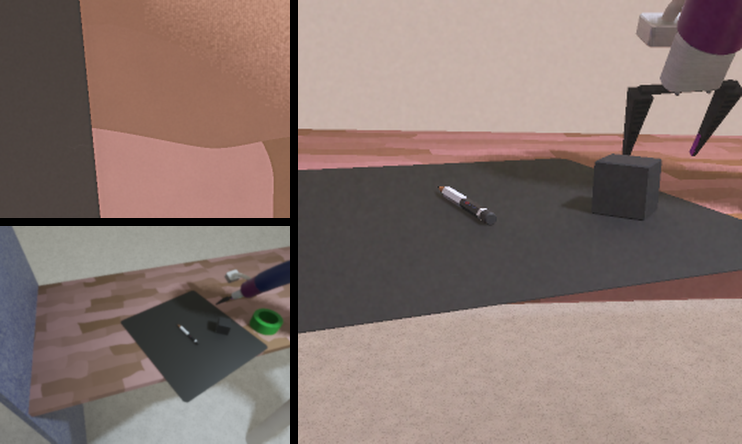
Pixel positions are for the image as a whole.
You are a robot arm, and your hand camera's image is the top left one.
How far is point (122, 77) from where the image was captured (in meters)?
0.183

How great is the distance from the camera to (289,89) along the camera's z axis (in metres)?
0.178

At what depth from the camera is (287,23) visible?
19.7cm

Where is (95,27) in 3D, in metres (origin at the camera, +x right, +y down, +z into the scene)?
(-0.023, -0.038, 0.197)

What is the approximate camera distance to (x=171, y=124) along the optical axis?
17.0 centimetres

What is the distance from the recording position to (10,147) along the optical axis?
0.542 ft

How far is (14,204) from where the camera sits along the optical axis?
153mm

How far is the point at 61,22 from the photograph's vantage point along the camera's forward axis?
0.649 ft

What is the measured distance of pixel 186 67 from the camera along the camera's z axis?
0.607 ft

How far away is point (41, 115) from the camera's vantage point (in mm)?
172
